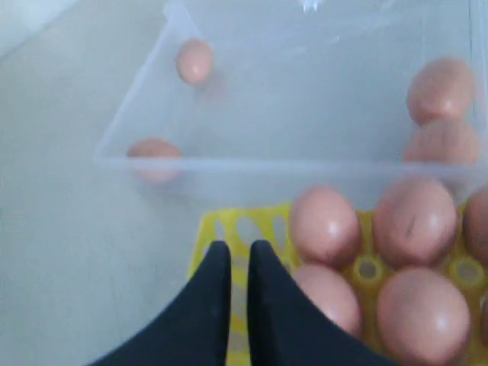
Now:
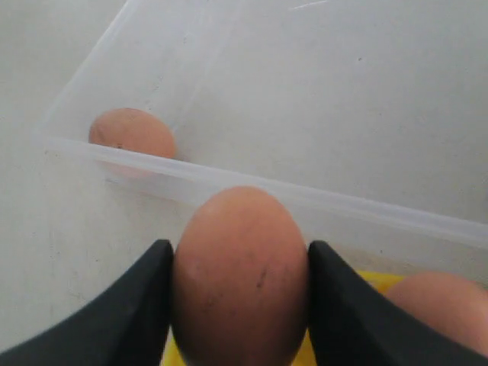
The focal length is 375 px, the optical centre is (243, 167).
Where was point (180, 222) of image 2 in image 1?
[190, 205]
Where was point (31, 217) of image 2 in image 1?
[88, 219]
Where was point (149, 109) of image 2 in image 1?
[162, 139]
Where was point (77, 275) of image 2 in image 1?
[126, 247]
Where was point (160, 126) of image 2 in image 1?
[172, 145]
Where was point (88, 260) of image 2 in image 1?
[132, 237]
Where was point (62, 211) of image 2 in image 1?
[109, 212]
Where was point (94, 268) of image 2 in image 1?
[137, 240]
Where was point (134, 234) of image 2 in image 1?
[161, 217]
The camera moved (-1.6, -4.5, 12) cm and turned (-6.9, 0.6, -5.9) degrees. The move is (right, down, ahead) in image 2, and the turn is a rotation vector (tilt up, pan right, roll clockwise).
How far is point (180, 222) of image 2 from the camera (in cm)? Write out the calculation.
Match in image 1: (190, 205)
Lens distortion: small
Without the rotation = (190, 205) rotated by (6.9, -0.6, 5.9) degrees = (185, 154)
Shift in y = 154 − 222 = -68 px
Pixels from centre = 154 − 167 = -13 px
Depth = (focal length × move down − pixels from centre × move ahead) / shift = (375 × (-4.5) − (-13) × 12) / (-68) = (-1687.5 − (-156)) / (-68) = -1531.5 / (-68) = 22.5 cm
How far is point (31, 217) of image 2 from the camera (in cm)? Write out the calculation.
Match in image 1: (88, 219)
Lens distortion: small
Without the rotation = (88, 219) rotated by (6.9, -0.6, 5.9) degrees = (82, 157)
Shift in y = 157 − 217 = -60 px
Pixels from centre = 157 − 167 = -10 px
Depth = (focal length × move down − pixels from centre × move ahead) / shift = (375 × (-4.5) − (-10) × 12) / (-60) = (-1687.5 − (-120)) / (-60) = -1567.5 / (-60) = 26.1 cm
